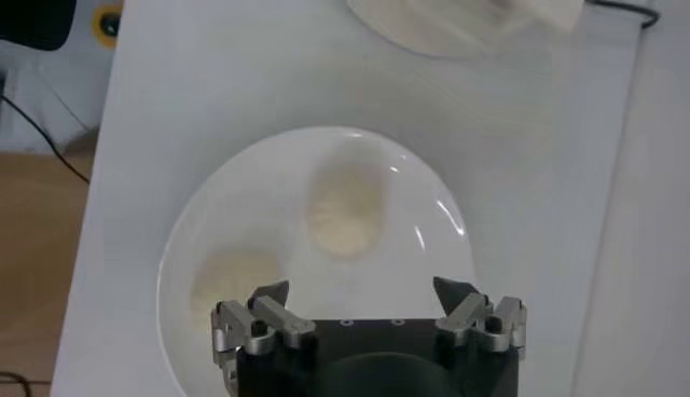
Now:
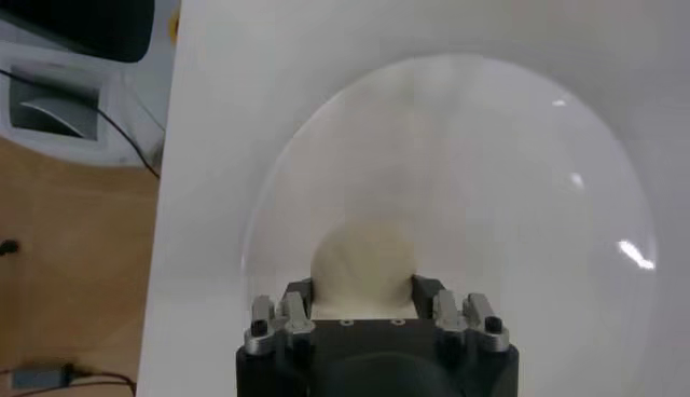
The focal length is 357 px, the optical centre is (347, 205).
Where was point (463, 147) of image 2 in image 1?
[342, 192]
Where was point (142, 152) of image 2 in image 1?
[54, 142]
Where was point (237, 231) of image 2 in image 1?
[154, 250]
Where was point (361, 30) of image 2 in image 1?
[269, 94]
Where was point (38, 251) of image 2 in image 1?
out of view
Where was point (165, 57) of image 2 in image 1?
[86, 50]
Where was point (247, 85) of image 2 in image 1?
[169, 131]
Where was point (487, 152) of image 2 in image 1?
[361, 197]
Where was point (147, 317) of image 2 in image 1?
[67, 321]
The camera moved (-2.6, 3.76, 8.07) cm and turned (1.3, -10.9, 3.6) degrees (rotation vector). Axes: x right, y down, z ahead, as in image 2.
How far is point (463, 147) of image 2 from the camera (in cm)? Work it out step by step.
Same point in image 1: (342, 192)
Lens distortion: small
Corrected for the turn = (342, 192) rotated by (-1.3, 10.9, -3.6) degrees = (410, 198)
Disparity in x = 410 - 463 = -53 px
Pixels from centre = 410 - 347 = 63 px
Depth = (focal length * move right - pixels from centre * move ahead) / disparity = (357 * (-2.6) - 63 * 8.07) / (-53) = (-928.2 - 508.41) / (-53) = -1436.61 / (-53) = 27.1 cm
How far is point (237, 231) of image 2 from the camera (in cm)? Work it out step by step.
Same point in image 1: (154, 250)
Lens distortion: small
Corrected for the turn = (154, 250) rotated by (-1.3, 10.9, -3.6) degrees = (237, 264)
Disparity in y = 264 - 231 = 33 px
Pixels from centre = 264 - 205 = 59 px
Depth = (focal length * move down - pixels from centre * move ahead) / disparity = (357 * 3.76 - 59 * 8.07) / 33 = (1342.32 - 476.13) / 33 = 866.19 / 33 = 26.2 cm
